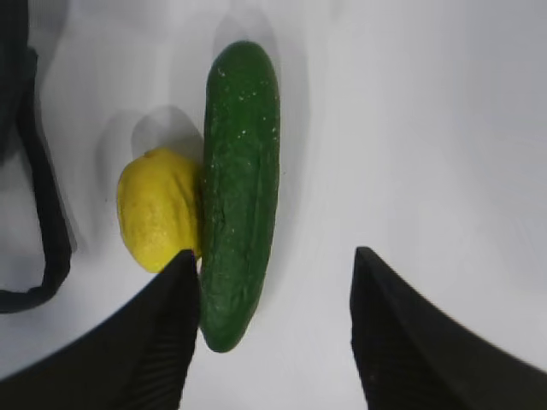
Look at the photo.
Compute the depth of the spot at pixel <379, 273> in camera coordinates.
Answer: 10 centimeters, roughly.
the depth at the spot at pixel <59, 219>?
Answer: The depth is 27 centimeters.
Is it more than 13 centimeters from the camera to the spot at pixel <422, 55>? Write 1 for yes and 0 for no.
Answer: 1
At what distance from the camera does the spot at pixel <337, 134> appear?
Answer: The spot at pixel <337, 134> sits about 23 centimeters away.
